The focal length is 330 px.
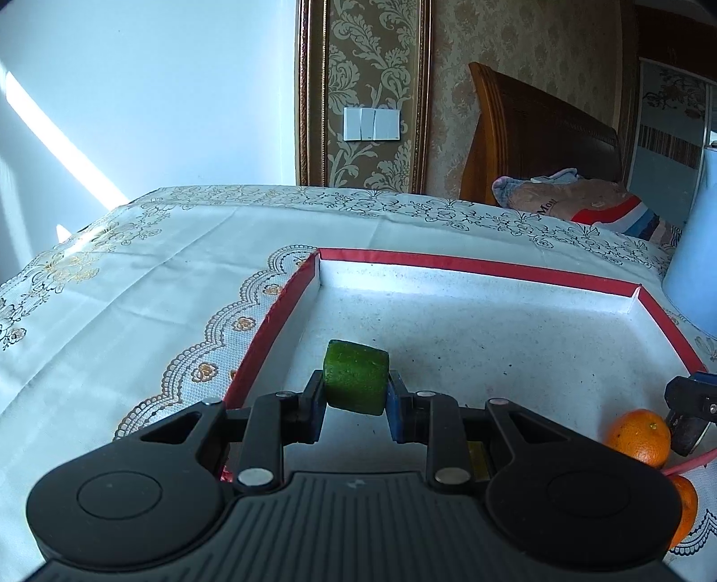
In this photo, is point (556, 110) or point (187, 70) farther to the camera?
point (556, 110)

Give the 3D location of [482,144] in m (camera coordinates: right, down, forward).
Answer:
(0.441, -0.528, 1.008)

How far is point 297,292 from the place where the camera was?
23.2 cm

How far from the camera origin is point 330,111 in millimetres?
738

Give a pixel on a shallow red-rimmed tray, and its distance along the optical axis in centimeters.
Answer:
(471, 262), 26.0 centimeters

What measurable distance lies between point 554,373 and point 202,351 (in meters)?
0.244

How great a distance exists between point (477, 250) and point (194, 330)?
0.300m

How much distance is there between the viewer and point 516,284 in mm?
260

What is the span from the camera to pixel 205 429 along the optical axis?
78 mm

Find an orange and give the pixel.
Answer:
[641, 437]

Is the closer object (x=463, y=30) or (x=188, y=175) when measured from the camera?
(x=188, y=175)

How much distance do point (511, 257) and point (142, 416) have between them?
380 millimetres

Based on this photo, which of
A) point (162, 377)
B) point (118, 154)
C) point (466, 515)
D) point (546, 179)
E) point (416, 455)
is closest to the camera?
point (466, 515)

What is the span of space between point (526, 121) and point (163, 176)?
124.5cm

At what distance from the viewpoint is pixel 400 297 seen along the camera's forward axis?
0.884 ft

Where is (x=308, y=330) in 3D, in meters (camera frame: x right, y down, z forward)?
(-0.033, 0.023, 0.234)

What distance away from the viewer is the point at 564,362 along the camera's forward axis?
20.6 cm

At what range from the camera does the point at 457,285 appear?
26.7 centimetres

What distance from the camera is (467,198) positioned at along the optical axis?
1138mm
